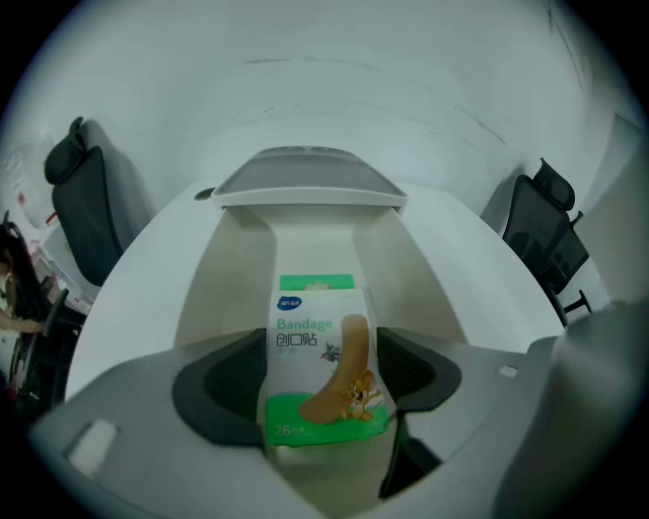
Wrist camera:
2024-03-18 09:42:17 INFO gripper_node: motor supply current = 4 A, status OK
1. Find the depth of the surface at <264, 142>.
0.340 metres
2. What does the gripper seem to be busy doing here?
Handling a box of bandages
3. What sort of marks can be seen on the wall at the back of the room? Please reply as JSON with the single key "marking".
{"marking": "dark scuff streaks"}
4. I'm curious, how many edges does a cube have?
Twelve
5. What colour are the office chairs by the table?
Black
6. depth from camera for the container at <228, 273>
0.118 metres
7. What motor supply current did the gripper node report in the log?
4 A
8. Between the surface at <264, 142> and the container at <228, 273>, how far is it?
0.400 metres
